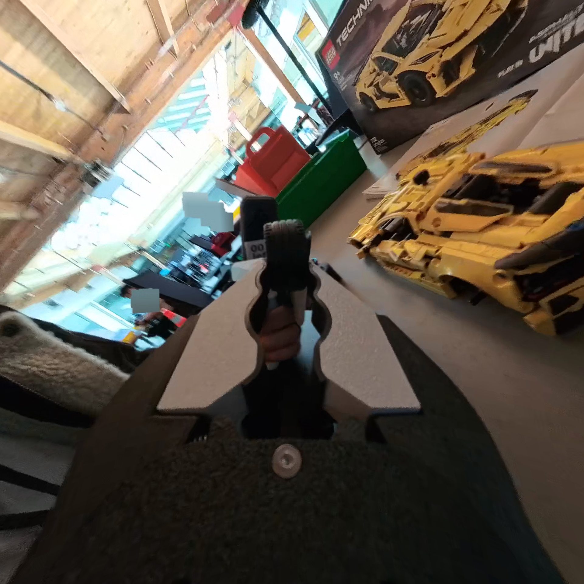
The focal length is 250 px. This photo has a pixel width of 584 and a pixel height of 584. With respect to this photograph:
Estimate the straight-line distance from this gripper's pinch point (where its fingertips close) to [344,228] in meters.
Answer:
0.36

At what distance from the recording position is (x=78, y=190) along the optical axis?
4.36 meters

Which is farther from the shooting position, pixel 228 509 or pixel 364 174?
pixel 364 174

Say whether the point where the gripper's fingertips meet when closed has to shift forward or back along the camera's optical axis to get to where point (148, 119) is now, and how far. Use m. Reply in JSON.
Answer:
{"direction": "forward", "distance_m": 4.195}

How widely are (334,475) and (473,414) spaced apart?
4.0cm

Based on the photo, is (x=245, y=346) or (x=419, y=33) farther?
(x=419, y=33)

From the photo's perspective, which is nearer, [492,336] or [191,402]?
[191,402]

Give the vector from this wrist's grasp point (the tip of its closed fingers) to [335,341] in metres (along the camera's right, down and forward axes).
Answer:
(0.016, 0.032, -0.069)

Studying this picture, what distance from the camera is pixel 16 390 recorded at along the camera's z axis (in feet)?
0.77

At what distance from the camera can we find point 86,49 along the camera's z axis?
313.7 cm

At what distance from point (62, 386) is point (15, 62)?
14.526 ft

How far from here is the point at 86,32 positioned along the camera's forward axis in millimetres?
2974

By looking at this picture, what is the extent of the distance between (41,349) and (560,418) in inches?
16.67

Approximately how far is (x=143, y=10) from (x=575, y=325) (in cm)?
551.2

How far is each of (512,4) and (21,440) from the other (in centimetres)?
73.9

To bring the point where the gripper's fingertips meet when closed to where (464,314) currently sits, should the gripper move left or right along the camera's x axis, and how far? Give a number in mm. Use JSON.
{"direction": "right", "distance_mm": 133}

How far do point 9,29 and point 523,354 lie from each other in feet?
14.68

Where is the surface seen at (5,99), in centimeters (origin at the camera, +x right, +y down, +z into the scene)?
(-331.5, -222.2, 283.0)

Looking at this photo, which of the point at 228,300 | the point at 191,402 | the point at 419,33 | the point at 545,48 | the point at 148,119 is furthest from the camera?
the point at 148,119

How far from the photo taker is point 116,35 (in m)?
3.33

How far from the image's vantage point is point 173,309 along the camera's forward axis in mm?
2415

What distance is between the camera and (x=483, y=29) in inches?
13.52

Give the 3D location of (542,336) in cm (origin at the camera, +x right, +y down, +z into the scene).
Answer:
(14.7, 2.6, 14.4)

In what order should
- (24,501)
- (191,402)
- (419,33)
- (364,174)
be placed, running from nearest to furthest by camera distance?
(191,402)
(24,501)
(419,33)
(364,174)

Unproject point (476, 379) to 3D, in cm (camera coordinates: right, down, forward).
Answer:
(11.6, 5.5, 15.4)

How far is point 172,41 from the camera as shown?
148.33 inches

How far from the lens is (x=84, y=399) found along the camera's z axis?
0.26 meters
